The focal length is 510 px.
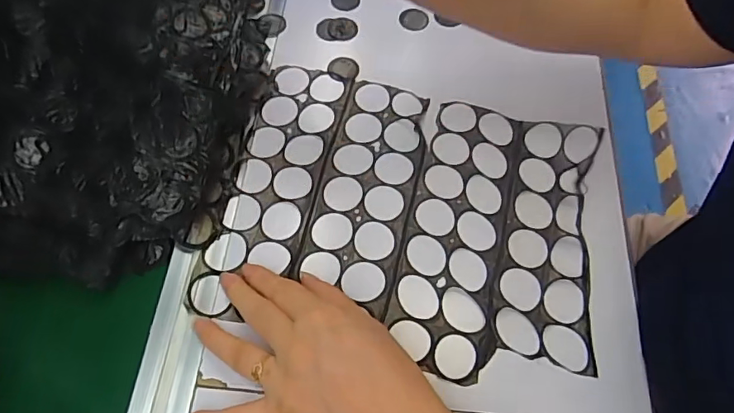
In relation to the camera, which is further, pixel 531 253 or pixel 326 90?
pixel 326 90

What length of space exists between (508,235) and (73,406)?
1.245 feet

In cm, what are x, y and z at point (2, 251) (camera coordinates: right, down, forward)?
(-25.9, 3.2, 36.4)

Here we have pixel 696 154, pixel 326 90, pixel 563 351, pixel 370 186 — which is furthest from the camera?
pixel 696 154

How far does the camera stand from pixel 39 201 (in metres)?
0.367

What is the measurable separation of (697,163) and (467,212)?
1.106 m

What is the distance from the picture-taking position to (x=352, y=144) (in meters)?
0.423

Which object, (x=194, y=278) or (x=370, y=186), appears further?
(x=370, y=186)

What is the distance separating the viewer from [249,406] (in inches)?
12.15

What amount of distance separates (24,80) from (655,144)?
4.189ft

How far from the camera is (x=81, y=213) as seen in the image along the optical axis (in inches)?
14.05

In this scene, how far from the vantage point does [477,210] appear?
1.313ft

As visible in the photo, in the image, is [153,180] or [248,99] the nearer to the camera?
[153,180]

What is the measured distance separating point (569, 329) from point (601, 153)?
137 millimetres

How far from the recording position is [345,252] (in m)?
0.380

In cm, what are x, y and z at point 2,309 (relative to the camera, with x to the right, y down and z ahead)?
(-28.4, 8.0, 40.0)

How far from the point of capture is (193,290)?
1.188 feet

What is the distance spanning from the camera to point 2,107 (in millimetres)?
391

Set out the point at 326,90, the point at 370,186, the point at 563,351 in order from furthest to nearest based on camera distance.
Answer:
the point at 326,90 → the point at 370,186 → the point at 563,351

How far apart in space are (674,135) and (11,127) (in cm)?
131.8

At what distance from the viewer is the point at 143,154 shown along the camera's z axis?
1.242 feet

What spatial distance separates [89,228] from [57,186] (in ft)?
0.153

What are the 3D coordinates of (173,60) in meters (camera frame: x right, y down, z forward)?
(-0.156, -0.118, 0.413)
